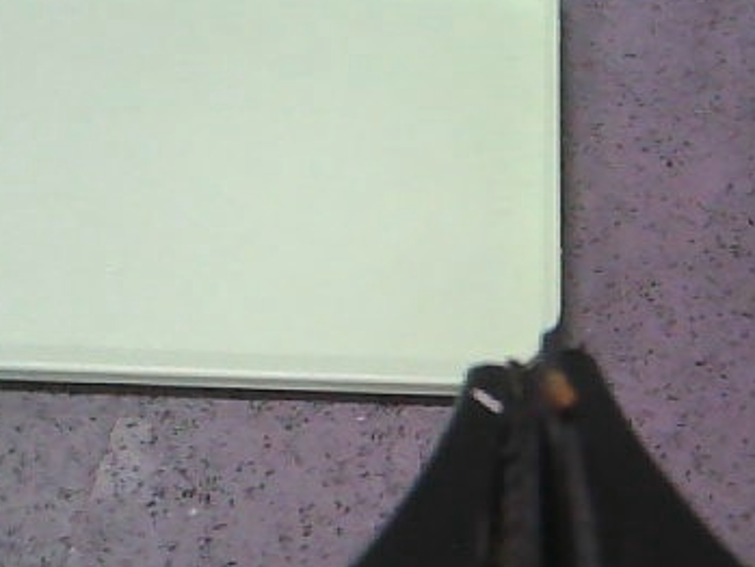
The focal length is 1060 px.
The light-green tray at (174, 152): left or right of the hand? Left
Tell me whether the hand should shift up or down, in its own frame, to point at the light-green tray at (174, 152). Down
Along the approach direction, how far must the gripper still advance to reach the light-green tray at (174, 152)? 29.4cm
